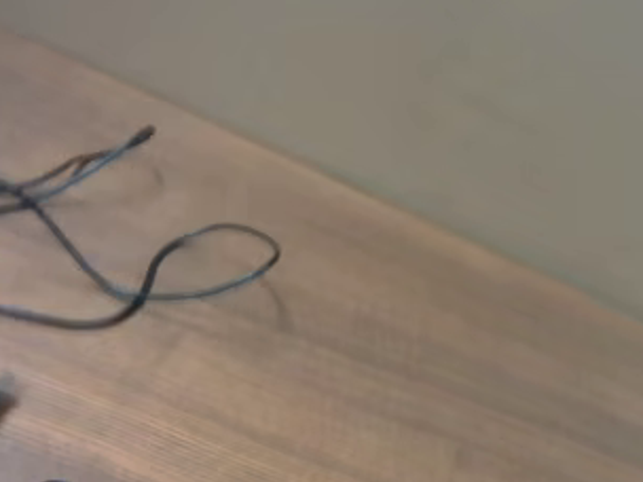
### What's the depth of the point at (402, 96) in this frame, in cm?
59.8 cm, roughly.

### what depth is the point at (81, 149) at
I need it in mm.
Its depth is about 508 mm.

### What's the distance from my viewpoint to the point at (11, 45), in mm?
607 mm.

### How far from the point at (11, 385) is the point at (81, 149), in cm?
Approximately 23.4 cm.

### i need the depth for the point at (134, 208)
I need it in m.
Roughly 0.468 m from the viewpoint.

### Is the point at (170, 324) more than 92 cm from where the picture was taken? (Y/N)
N

